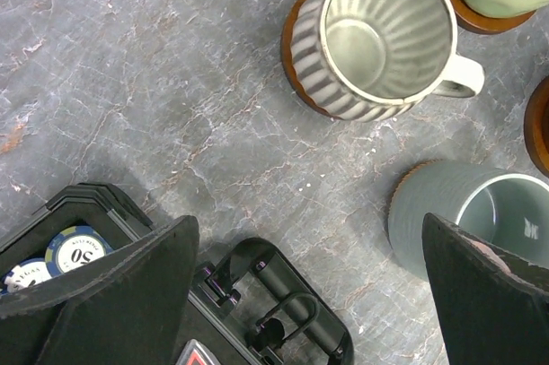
### how far the grey-blue cup from gripper fingers
(in centimeters) Format: JSON
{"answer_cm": 22.8}

### Which way to the brown coaster at (480, 24) from the tool tip, left or right? Format: JSON
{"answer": "right"}

### What distance along the pointing axis separates the jaws from the brown coaster at (480, 24)? (in centimeters) Format: JSON
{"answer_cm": 21.8}

